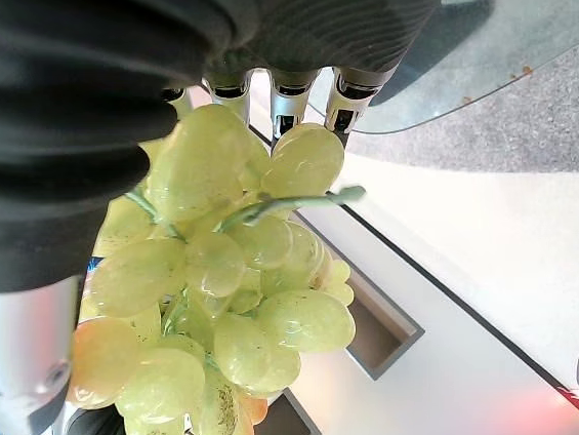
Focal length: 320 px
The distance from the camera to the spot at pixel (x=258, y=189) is 118 mm.
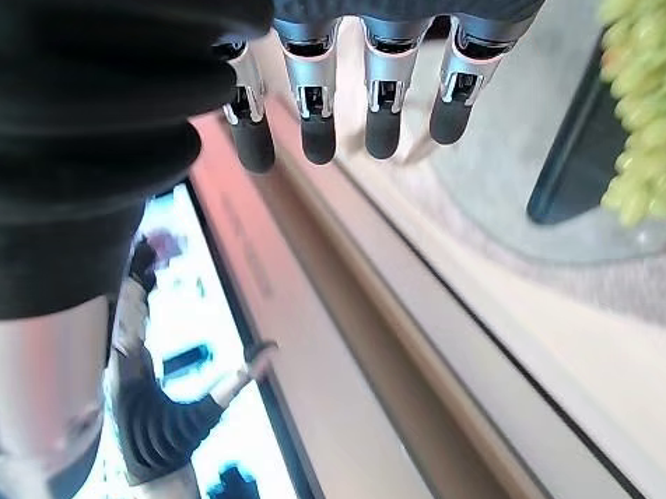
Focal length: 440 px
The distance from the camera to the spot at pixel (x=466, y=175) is 779 mm.
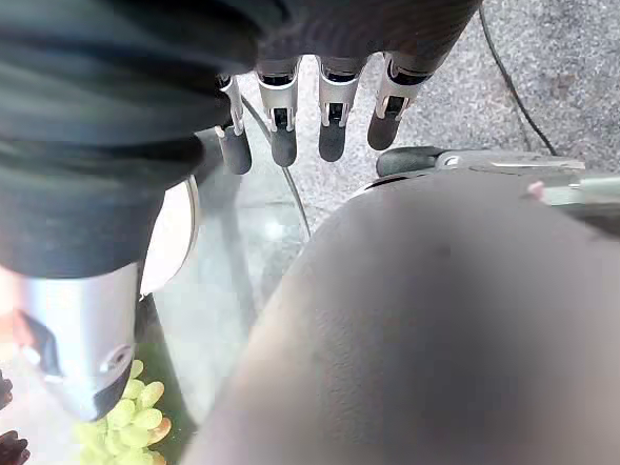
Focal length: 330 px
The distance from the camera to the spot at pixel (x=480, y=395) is 74 mm.
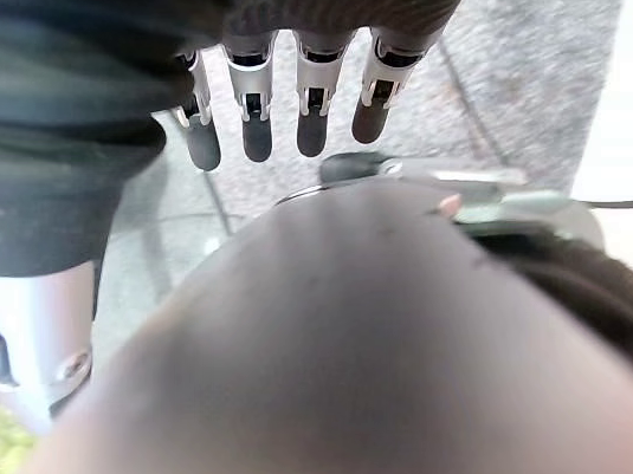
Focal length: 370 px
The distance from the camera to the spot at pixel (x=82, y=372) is 90 mm.
